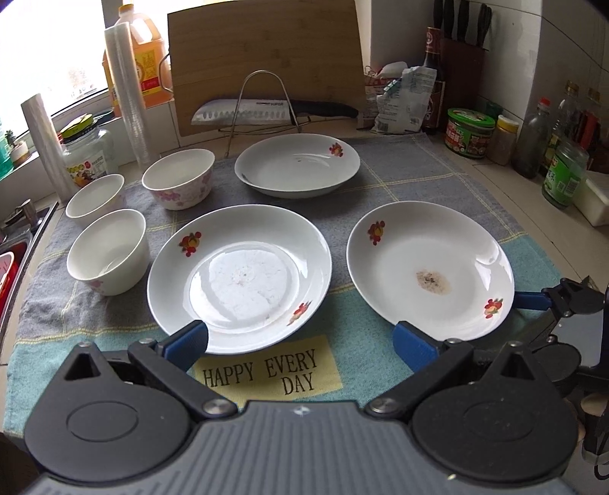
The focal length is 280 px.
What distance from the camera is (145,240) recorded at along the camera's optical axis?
269 millimetres

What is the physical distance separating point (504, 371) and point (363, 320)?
0.186m

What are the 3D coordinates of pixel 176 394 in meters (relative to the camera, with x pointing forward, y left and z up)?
(0.063, 0.033, -0.036)

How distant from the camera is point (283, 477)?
3.7cm

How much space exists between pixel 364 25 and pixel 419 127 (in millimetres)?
268

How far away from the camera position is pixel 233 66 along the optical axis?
400 millimetres

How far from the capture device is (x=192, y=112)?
422 millimetres

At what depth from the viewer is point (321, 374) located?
21.8 centimetres

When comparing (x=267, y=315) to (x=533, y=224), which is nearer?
(x=267, y=315)

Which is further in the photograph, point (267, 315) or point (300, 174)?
point (300, 174)

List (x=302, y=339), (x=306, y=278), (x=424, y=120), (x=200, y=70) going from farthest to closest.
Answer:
(x=424, y=120) → (x=200, y=70) → (x=306, y=278) → (x=302, y=339)

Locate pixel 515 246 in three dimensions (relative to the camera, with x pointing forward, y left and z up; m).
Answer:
(0.302, -0.289, 0.014)

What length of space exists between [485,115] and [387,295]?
0.480 metres

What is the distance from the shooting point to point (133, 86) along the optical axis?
1.169 feet

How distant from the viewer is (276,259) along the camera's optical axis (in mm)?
298

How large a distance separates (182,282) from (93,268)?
0.126m

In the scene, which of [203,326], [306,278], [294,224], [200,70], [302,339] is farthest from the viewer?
[200,70]

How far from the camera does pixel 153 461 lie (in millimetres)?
36

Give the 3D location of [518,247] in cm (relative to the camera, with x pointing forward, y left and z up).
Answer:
(29.9, -29.2, 1.2)

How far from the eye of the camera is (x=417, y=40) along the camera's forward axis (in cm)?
45.9

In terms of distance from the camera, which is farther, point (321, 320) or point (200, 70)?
point (200, 70)

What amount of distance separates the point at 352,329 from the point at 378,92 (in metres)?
0.501

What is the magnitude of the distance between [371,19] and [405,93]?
190mm
